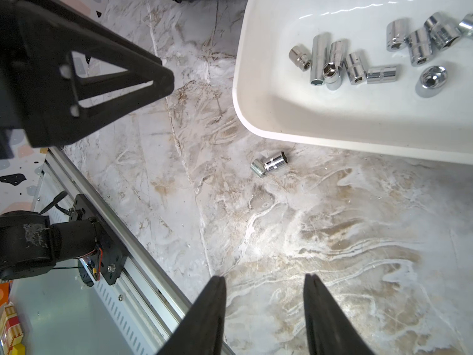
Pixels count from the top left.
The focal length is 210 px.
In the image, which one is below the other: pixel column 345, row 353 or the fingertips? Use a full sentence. In the image, pixel column 345, row 353 is below the fingertips.
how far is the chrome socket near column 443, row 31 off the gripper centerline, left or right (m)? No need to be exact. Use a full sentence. The arm's lateral step to align the jaws with the chrome socket near column 443, row 31 is 0.15 m to the right.
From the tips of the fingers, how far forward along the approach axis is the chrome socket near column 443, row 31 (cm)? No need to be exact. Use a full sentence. The chrome socket near column 443, row 31 lies ahead of the gripper tips, along the gripper axis, by 15 cm.
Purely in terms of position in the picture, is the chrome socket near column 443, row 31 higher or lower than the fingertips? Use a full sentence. The chrome socket near column 443, row 31 is higher in the picture.
